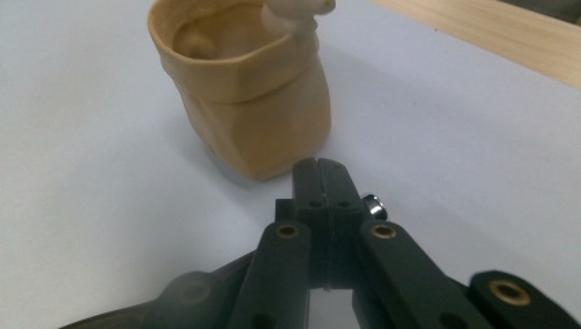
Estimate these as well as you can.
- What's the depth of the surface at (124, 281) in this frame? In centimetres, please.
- 14.5 centimetres
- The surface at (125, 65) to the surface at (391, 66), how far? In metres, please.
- 0.208 metres
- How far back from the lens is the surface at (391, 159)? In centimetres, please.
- 16.8 centimetres
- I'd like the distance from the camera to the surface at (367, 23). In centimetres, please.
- 23.6 centimetres
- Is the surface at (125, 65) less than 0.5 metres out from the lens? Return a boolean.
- true
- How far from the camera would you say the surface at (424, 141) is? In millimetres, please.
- 172 millimetres
